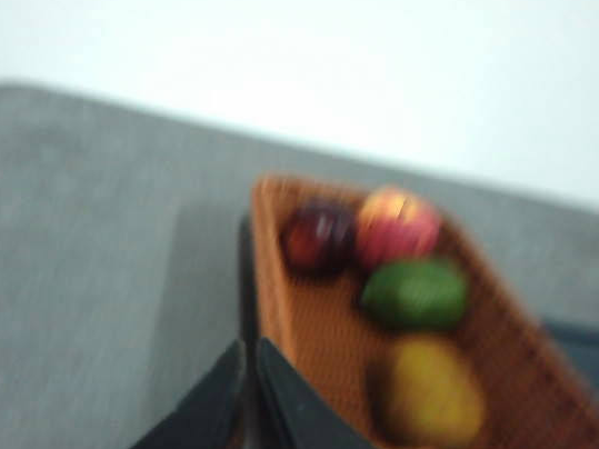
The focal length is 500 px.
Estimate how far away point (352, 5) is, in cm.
65.3
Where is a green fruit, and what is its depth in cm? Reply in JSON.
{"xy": [412, 292], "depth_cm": 36.2}
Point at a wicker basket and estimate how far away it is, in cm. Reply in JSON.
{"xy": [316, 338], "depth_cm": 36.3}
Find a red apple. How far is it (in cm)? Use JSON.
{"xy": [399, 227], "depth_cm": 40.4}
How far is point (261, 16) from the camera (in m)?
0.658
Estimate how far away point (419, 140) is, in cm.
75.9
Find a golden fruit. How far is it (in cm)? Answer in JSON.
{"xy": [432, 392], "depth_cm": 27.7}
